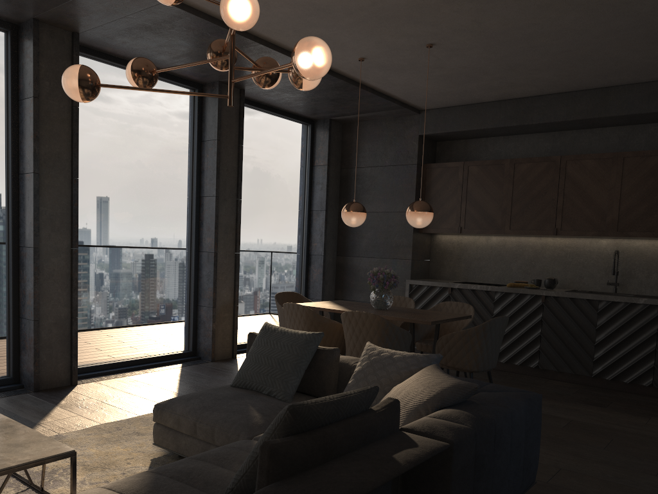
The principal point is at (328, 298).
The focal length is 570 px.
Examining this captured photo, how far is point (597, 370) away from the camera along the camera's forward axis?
584cm

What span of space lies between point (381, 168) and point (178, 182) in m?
2.70

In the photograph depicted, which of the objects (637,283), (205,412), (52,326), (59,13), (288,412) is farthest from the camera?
(637,283)

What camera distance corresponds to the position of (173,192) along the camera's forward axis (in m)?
6.01

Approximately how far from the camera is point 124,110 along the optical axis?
548cm

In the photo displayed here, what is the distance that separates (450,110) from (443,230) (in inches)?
56.1

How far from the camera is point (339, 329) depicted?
476 cm

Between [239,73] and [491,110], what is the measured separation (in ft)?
9.44

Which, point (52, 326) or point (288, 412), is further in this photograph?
point (52, 326)

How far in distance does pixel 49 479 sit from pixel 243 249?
4.19m

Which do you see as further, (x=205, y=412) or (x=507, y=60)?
(x=507, y=60)

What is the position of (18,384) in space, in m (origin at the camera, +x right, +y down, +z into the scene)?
(-2.65, 0.73, 4.85)

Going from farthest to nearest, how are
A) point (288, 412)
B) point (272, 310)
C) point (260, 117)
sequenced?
point (272, 310) → point (260, 117) → point (288, 412)

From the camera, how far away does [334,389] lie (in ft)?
11.6

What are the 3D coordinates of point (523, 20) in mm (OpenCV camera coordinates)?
(1450, -2072, 4232)

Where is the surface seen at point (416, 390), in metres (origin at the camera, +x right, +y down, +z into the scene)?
(0.44, 0.45, 2.83)

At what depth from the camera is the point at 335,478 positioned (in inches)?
71.0

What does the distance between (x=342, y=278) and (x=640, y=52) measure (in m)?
4.34

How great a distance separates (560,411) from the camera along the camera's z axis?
4859 mm

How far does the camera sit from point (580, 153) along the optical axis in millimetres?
6384

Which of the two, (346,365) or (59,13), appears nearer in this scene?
(346,365)

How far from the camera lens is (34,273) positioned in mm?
4652

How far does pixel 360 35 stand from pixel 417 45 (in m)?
0.53
